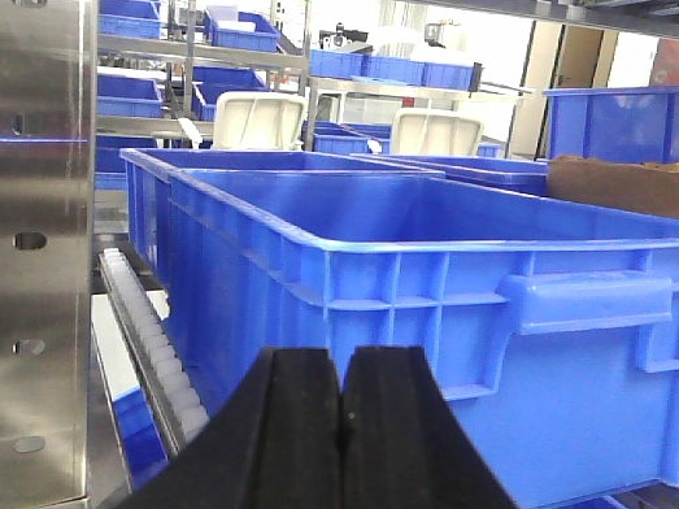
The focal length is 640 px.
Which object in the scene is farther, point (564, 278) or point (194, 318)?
point (194, 318)

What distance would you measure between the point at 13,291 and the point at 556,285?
269 mm

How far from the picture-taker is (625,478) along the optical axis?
440mm

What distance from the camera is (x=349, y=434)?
0.297ft

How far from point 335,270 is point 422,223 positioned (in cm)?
49.6

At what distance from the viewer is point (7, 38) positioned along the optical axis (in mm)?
245

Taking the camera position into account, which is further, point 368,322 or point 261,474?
point 368,322

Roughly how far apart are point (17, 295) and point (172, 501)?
9.45 inches

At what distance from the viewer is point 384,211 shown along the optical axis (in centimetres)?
79.9

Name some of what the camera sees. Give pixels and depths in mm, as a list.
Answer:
- cardboard box (654,190): 710 mm

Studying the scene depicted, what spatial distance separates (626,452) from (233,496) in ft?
1.385

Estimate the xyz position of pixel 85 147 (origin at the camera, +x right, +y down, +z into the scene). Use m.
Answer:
(-0.111, -0.047, 0.277)

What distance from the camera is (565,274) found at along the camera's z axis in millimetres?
365

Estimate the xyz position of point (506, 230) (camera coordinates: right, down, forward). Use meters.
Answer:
(0.168, -0.025, 0.649)

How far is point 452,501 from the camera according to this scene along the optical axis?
7.8cm

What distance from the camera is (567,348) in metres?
0.384

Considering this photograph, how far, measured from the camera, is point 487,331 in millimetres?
357

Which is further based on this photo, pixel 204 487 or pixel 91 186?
pixel 91 186
